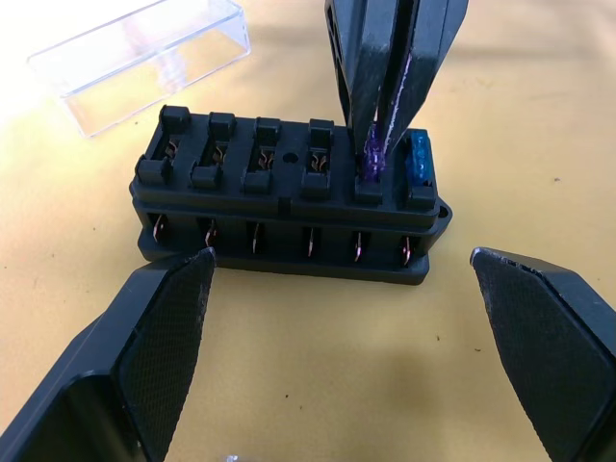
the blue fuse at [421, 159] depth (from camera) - 0.115m.
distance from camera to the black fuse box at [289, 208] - 0.117m.
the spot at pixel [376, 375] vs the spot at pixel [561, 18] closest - The spot at pixel [376, 375].
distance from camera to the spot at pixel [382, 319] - 0.124m.
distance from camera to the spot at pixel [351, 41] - 0.094m.
